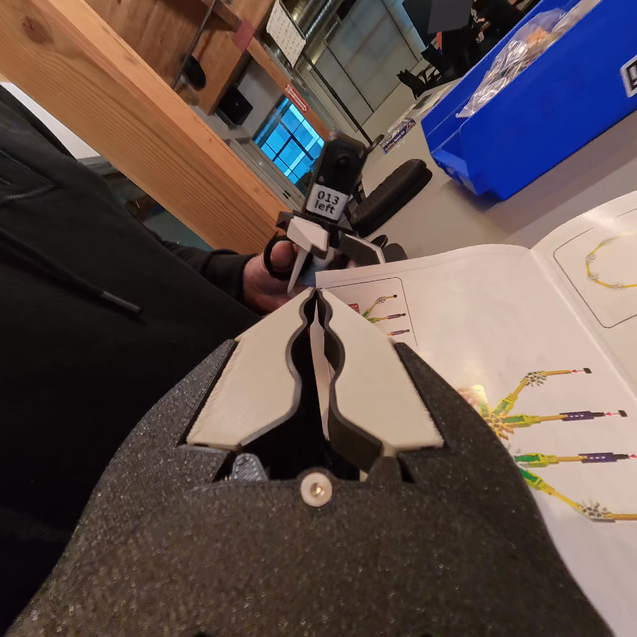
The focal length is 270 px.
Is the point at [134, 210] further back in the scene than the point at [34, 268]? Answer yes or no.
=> Yes
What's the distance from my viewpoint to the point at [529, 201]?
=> 279 mm
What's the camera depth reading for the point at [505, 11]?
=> 1778 mm
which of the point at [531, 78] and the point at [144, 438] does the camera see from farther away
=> The point at [531, 78]
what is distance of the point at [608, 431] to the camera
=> 112 mm
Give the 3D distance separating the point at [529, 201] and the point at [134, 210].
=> 3756 mm
